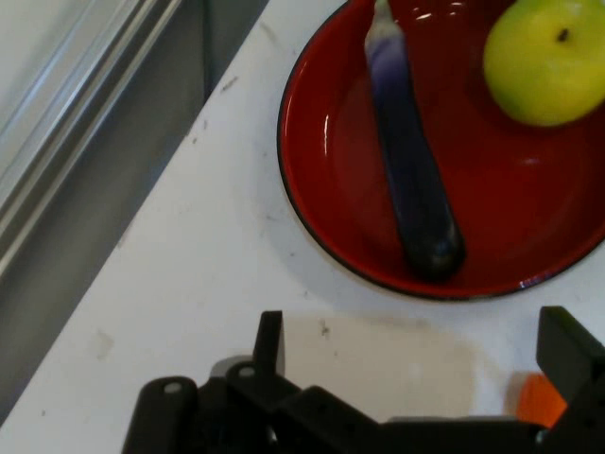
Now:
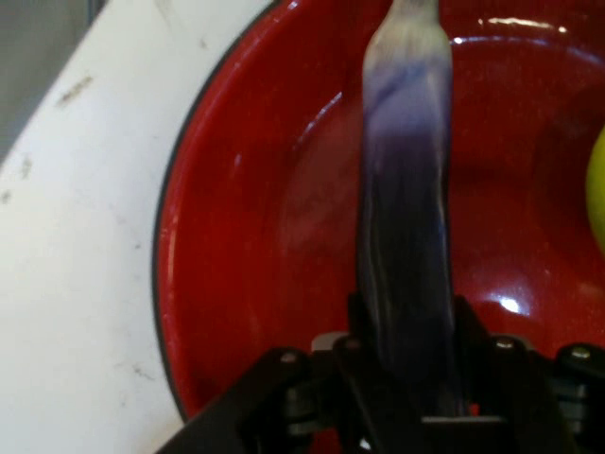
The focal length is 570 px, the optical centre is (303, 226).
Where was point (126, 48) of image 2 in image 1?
[254, 60]
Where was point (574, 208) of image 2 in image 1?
[492, 99]
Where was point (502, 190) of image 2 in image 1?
[454, 96]
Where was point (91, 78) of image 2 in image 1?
[237, 77]
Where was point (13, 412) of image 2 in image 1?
[204, 249]
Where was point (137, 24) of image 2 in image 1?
[259, 47]
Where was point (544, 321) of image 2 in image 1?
[483, 156]
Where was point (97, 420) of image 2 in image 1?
[250, 246]
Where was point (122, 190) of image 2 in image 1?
[256, 128]
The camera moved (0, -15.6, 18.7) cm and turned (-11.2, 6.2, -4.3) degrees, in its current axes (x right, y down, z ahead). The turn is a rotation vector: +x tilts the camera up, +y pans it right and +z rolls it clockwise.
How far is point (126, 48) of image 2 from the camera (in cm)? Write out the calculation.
In image 1: (254, 60)
Lens distortion: small
Corrected for the turn = (254, 60) rotated by (11.2, -6.2, 4.3) degrees = (203, -80)
Parallax in y = -80 − 48 = -128 px
Pixels from centre = -80 − 226 = -306 px
Depth = (focal length × move down − pixels from centre × move ahead) / parallax = (570 × (-15.6) − (-306) × 18.7) / (-128) = (-8892 − (-5722.2)) / (-128) = -3169.8 / (-128) = 24.8 cm
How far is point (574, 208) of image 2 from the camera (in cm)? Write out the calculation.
In image 1: (492, 99)
Lens distortion: small
Corrected for the turn = (492, 99) rotated by (11.2, -6.2, 4.3) degrees = (448, -6)
Parallax in y = -6 − 208 = -214 px
Pixels from centre = -6 − 226 = -232 px
Depth = (focal length × move down − pixels from centre × move ahead) / parallax = (570 × (-15.6) − (-232) × 18.7) / (-214) = (-8892 − (-4338.4)) / (-214) = -4553.6 / (-214) = 21.3 cm
